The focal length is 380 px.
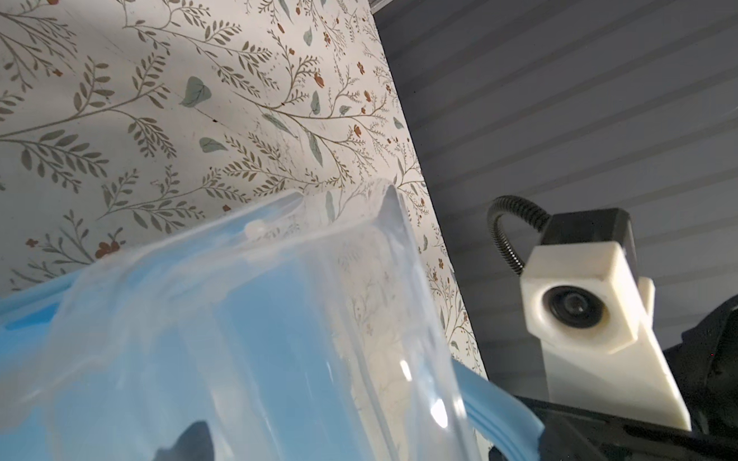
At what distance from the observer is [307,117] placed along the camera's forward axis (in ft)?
1.285

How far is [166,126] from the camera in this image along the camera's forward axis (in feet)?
0.848

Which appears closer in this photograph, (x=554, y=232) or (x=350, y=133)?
(x=554, y=232)

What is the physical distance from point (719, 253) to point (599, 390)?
0.509 metres

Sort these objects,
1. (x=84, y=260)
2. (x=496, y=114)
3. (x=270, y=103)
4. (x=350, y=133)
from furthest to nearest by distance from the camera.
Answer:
1. (x=496, y=114)
2. (x=350, y=133)
3. (x=270, y=103)
4. (x=84, y=260)

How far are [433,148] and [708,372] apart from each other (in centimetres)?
53.3

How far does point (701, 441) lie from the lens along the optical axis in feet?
0.446

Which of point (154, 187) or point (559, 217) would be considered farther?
point (154, 187)

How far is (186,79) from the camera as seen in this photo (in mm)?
281

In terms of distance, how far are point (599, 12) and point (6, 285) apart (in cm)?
67.1

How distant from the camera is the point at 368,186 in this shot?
0.439 m

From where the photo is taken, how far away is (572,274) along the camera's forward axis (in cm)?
12.7

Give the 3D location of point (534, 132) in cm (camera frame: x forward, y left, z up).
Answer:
(58.3, -26.0, 14.4)

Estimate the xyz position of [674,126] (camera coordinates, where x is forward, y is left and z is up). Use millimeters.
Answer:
(495, -411, 132)

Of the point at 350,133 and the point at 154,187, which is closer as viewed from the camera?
the point at 154,187

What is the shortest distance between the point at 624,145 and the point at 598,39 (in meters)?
0.144

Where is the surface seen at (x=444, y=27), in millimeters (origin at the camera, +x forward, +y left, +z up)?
(626, -128, 320)

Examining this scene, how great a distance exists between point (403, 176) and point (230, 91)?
0.292 m

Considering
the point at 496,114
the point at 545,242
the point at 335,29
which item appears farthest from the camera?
the point at 496,114

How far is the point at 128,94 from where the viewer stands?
9.51 inches

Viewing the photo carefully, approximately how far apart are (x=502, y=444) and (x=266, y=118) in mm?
308

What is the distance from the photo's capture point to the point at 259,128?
0.331 m

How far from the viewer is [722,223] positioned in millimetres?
488
